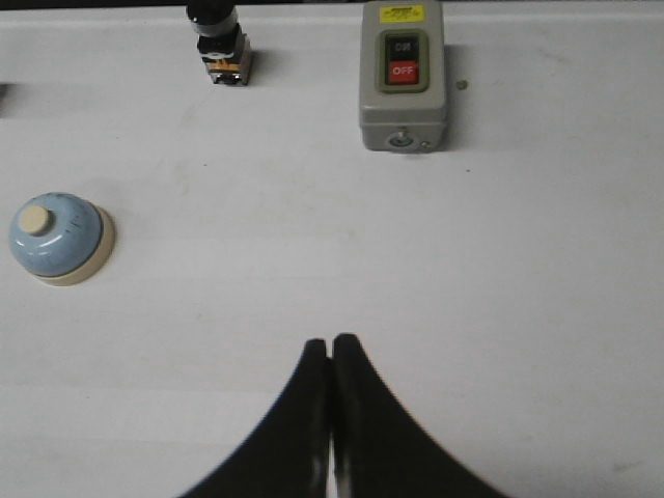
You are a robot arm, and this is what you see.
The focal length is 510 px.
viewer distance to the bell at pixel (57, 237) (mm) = 333
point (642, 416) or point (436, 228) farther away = point (436, 228)
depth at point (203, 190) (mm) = 378
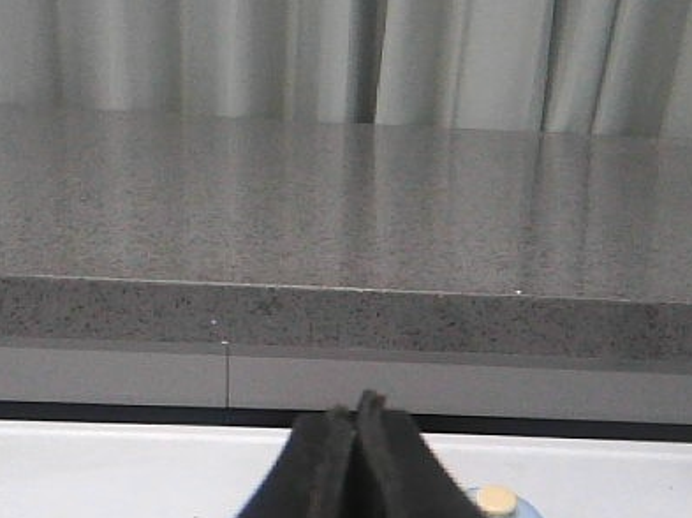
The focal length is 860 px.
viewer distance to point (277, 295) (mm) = 514
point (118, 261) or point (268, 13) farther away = point (268, 13)
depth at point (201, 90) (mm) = 1119
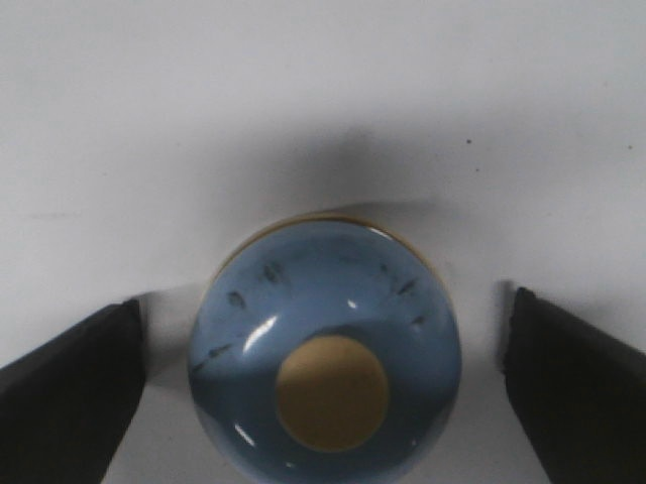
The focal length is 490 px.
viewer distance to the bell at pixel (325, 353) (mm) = 88
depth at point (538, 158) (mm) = 133
